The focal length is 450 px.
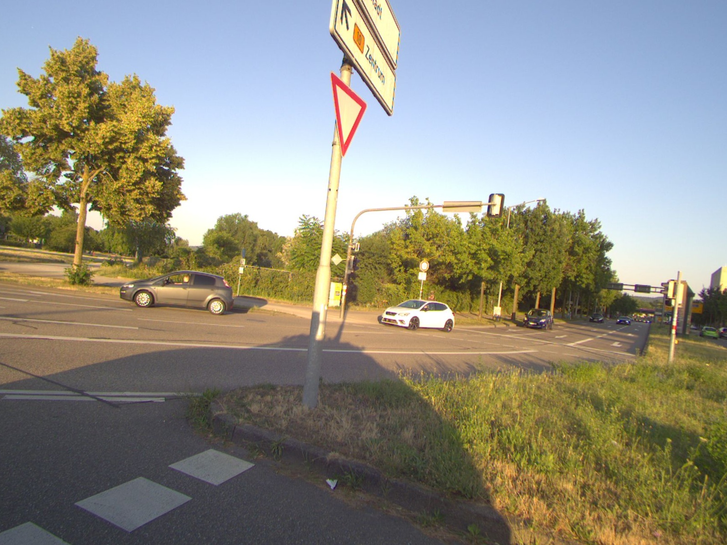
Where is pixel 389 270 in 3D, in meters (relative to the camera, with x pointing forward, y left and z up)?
(37.63, -2.09, 0.13)

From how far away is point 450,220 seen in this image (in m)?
38.4

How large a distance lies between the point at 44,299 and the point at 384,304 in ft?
79.5

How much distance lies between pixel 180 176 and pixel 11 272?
1012cm

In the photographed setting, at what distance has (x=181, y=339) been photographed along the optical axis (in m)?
9.56

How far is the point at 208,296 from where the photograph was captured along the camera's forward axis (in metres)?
16.1

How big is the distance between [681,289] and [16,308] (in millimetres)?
21941

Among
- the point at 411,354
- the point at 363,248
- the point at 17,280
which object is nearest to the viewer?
the point at 411,354

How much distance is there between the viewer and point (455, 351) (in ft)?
45.8

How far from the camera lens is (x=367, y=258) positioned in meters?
32.6

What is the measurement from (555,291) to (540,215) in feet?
76.1

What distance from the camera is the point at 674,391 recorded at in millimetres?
9297

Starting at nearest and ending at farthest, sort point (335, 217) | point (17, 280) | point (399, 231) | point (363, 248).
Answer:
1. point (335, 217)
2. point (17, 280)
3. point (363, 248)
4. point (399, 231)

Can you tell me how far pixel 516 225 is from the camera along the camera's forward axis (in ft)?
131

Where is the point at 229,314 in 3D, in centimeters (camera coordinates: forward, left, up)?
(1631, 496, -148)

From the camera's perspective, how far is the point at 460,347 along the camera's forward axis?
1547 cm

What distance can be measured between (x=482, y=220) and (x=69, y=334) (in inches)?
1201

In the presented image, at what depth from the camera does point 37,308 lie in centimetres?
1146

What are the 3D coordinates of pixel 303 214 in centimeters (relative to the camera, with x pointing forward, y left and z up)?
(3292, 446, 412)

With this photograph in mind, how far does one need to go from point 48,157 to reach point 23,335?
50.9ft

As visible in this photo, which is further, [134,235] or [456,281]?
[134,235]

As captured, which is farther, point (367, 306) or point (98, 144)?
point (367, 306)
